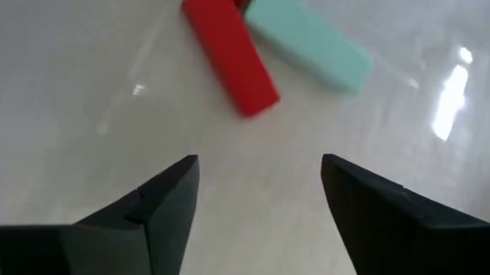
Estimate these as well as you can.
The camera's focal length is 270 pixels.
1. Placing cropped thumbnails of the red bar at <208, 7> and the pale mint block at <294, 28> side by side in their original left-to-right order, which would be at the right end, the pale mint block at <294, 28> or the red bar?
the pale mint block
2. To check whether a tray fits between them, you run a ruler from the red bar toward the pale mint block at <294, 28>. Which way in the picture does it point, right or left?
right
